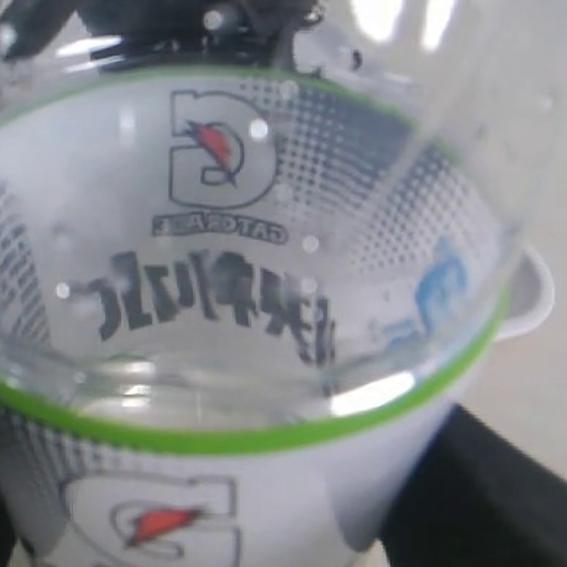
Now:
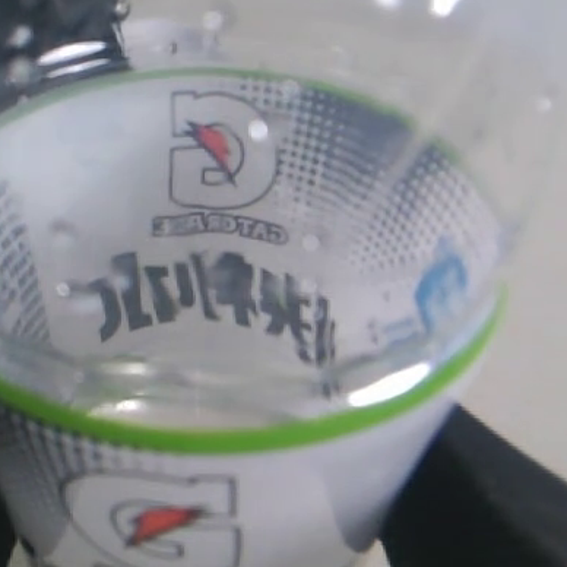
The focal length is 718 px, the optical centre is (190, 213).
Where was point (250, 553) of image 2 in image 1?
moved
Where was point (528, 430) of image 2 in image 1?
out of view
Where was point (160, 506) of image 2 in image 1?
moved
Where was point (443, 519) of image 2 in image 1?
on the gripper
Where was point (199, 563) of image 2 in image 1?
moved
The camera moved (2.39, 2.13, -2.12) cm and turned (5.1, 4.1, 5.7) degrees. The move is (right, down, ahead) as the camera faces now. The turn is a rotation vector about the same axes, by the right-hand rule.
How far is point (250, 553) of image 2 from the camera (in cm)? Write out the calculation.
Same point in image 1: it moved, so can't triangulate
Depth by eye ≈ 7.9 cm
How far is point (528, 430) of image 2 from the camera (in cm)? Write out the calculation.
Same point in image 1: out of view, so can't triangulate
Depth by eye ≈ 25.7 cm
